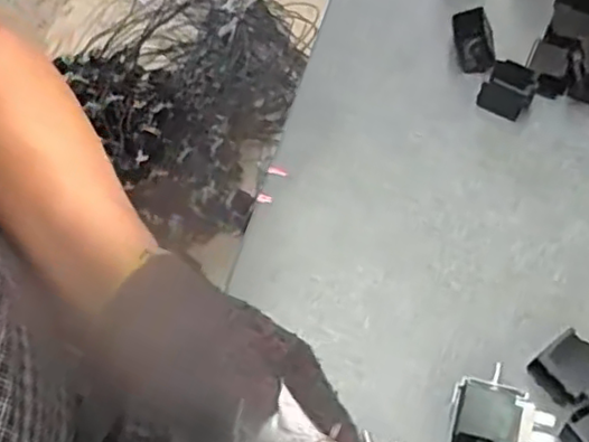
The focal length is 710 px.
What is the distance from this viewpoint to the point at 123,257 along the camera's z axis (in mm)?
397

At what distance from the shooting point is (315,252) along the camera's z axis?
1.754 ft

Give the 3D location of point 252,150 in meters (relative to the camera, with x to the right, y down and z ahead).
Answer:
(-0.086, -0.145, 1.441)

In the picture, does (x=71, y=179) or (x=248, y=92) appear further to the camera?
(x=248, y=92)

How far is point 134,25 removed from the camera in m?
1.226

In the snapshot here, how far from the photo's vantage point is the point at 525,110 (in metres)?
0.573

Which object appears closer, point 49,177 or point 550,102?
point 49,177

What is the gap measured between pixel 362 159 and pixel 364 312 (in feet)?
0.424

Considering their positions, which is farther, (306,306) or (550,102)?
(550,102)

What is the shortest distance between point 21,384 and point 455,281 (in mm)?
310

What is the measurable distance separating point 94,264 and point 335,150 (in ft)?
0.795

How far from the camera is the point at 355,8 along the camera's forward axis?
0.638m

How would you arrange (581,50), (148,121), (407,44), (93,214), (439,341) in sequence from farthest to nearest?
(148,121) > (407,44) > (581,50) > (439,341) > (93,214)

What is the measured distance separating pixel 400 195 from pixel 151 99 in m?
0.799

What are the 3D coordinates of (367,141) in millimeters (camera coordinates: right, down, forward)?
(60, -65, 576)

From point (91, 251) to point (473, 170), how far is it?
1.010 ft

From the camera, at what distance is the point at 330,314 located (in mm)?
509

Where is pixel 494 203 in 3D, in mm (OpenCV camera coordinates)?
(153, -14, 547)

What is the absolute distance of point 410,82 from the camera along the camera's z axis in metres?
0.599

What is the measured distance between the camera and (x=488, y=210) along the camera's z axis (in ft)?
1.783

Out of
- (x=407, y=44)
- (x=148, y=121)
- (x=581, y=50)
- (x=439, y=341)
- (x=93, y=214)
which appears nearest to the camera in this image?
(x=93, y=214)

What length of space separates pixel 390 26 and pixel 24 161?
1.188ft

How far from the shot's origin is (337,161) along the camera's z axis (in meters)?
0.569
